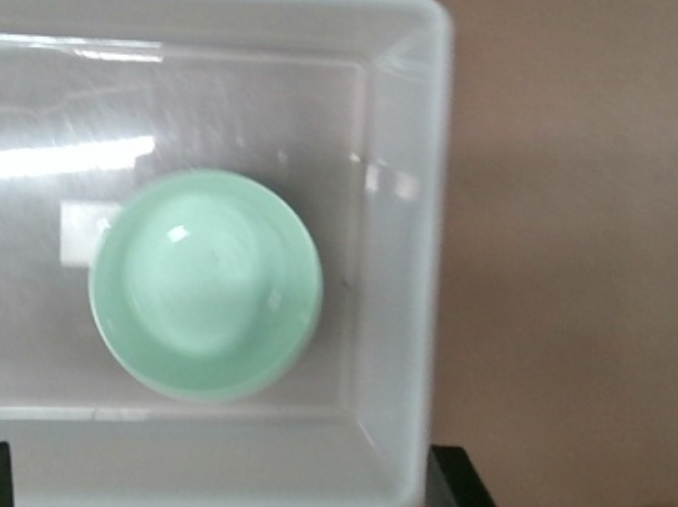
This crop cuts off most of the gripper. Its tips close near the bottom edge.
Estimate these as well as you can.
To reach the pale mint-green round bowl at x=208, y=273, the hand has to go left.
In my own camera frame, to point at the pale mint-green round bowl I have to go up.
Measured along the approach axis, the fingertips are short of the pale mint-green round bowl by 252mm.
